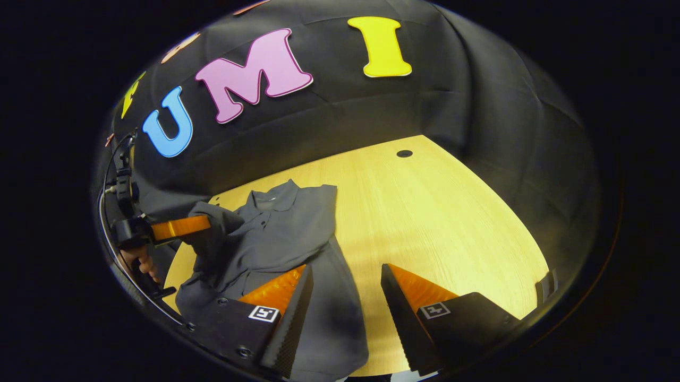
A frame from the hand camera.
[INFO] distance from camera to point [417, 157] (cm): 46.7
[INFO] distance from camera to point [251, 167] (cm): 62.8
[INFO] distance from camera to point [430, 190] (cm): 34.6
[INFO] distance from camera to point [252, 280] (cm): 26.8
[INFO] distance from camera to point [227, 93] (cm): 35.0
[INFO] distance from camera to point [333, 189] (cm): 44.8
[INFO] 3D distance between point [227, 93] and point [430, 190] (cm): 66.5
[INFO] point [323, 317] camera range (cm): 19.1
